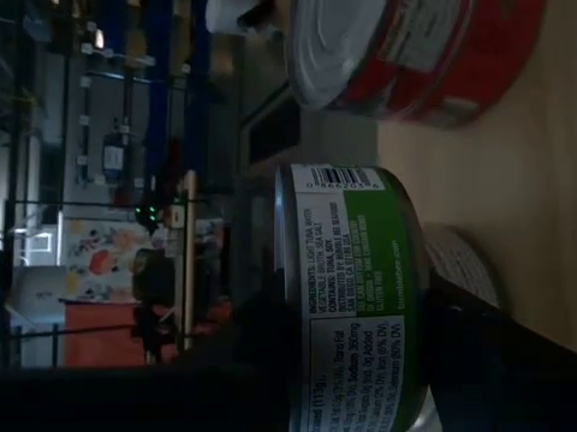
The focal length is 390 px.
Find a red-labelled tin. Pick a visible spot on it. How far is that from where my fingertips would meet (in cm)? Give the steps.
Where the fingertips would meet: pixel (367, 287), depth ≈ 11.0 cm
Red-labelled tin: pixel (415, 60), depth ≈ 13.1 cm
Forward = object depth − fingertip depth = 13.1 − 11.0 = 2.1 cm
Right of the fingertips ≈ 1.8 cm
Down from the fingertips ≈ -7.3 cm
Straight-line distance = √(forward² + right² + down²) = √(2.1² + 1.8² + (-7.3)²) = 7.8 cm
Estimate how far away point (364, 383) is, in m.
0.085
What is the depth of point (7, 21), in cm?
384.9
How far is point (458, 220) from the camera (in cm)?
16.7
